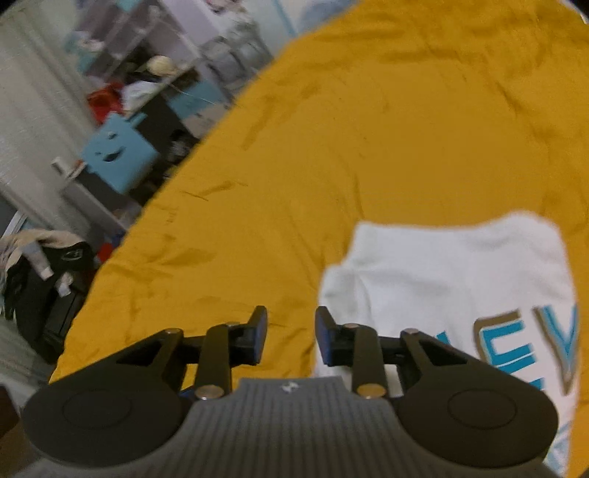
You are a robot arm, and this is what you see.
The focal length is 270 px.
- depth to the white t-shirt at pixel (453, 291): 22.3 centimetres
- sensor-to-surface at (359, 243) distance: 28.8 centimetres
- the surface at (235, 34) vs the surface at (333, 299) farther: the surface at (235, 34)
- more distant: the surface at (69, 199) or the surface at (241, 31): the surface at (69, 199)
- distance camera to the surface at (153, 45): 155.1 centimetres
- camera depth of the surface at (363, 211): 33.6 centimetres
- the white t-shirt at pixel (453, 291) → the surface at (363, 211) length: 15.5 centimetres
